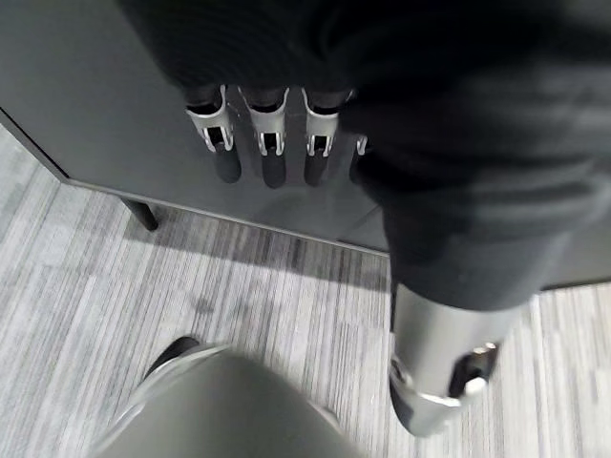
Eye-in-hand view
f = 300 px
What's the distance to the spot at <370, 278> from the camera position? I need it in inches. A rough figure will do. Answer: 27 in
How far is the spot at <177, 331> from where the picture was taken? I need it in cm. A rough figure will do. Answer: 57 cm
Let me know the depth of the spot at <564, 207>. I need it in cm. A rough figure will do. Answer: 6 cm
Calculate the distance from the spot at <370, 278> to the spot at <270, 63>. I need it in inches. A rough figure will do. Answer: 26 in
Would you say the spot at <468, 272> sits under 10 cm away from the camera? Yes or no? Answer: yes
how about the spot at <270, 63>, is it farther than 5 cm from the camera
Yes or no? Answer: yes
